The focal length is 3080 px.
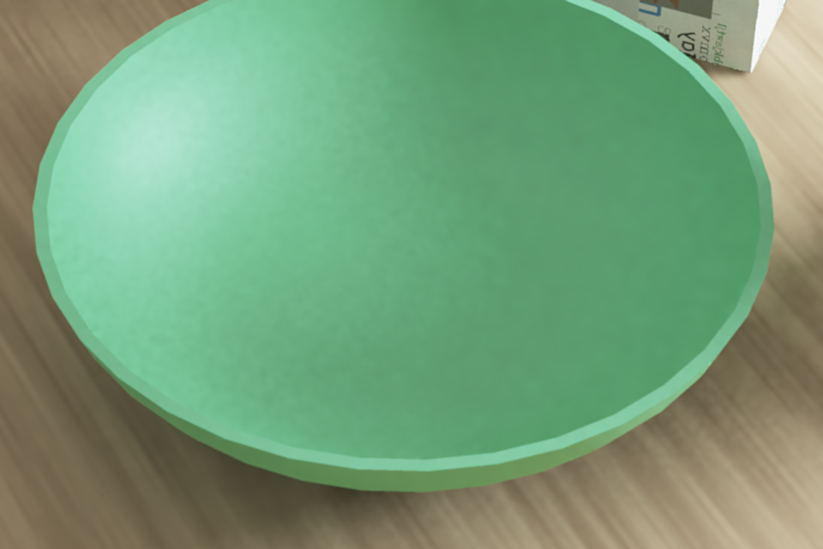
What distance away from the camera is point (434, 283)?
0.70 meters

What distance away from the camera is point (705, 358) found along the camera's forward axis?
0.63 metres

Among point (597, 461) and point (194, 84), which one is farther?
point (194, 84)

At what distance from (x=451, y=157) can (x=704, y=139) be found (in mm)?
63

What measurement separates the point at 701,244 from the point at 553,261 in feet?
0.12

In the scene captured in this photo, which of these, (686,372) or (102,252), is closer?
(686,372)

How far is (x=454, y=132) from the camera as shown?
2.378 ft

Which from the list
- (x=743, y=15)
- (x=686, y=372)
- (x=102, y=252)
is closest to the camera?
(x=686, y=372)

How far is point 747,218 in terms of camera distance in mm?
672

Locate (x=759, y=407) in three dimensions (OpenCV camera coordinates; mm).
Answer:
(76, 29, 676)

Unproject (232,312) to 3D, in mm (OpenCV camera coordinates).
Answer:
(-40, 9, 689)

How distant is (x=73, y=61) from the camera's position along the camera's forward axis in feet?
2.48

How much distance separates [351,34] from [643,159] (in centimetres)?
7.6

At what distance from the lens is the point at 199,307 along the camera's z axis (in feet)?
2.26

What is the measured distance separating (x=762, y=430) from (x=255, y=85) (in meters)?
0.15

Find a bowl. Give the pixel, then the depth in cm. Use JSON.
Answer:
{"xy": [404, 232], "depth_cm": 70.9}

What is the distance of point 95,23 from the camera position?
30.19 inches

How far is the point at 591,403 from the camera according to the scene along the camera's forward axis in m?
0.66
